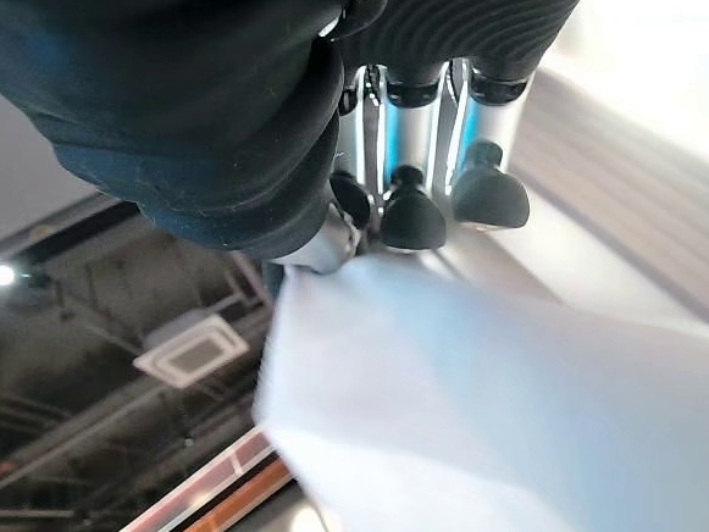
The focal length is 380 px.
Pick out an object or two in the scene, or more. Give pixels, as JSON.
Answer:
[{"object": "white cloth", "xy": [519, 416]}]

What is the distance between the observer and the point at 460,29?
80 millimetres

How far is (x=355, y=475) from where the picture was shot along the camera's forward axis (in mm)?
93

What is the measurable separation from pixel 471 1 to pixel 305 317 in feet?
0.262

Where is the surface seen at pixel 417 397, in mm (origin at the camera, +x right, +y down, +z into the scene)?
(16, 33, 95)

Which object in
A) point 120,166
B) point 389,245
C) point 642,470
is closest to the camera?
point 120,166

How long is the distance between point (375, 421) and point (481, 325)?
0.122 feet

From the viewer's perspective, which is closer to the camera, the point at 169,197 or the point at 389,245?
the point at 169,197

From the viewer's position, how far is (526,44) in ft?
0.291

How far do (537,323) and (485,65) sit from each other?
66 millimetres

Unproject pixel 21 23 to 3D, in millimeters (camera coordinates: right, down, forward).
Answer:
(-37, -27, 43)

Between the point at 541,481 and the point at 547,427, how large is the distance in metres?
0.012

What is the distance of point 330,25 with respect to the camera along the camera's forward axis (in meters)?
0.063

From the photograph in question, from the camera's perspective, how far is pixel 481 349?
9.9 cm

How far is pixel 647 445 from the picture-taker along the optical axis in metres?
0.089

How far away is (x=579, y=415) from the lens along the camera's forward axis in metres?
0.092

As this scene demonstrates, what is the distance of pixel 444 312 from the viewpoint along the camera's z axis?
4.09 inches
